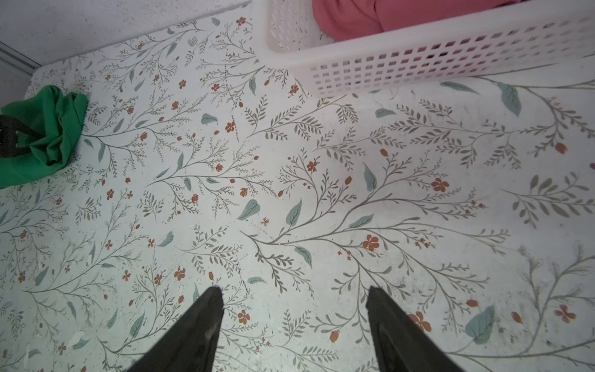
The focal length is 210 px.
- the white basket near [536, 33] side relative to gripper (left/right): Right
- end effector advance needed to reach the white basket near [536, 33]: 127 mm
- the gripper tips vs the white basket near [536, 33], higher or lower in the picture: Lower
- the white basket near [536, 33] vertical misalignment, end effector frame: Up 111 mm
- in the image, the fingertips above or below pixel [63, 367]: Above
